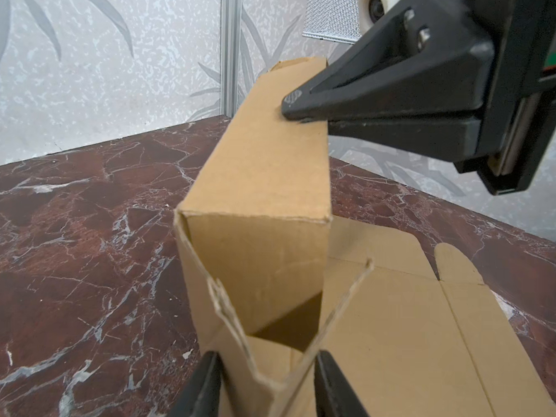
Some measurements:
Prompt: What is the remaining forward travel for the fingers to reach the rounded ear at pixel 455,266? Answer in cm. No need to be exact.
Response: 19 centimetres.

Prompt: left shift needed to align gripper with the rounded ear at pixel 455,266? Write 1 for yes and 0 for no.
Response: 0

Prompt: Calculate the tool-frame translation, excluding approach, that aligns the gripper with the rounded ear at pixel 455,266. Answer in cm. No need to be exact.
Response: Right 22 centimetres, then down 11 centimetres.

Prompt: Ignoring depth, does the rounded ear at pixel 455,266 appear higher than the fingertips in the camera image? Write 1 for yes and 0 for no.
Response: 1.

